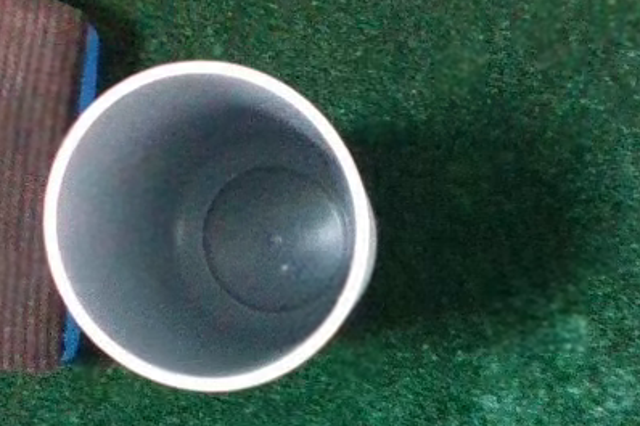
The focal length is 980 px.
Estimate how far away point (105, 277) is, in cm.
24.2
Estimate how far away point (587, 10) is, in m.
0.314
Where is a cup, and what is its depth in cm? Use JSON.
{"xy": [209, 224], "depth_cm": 31.8}
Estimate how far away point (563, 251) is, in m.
0.318
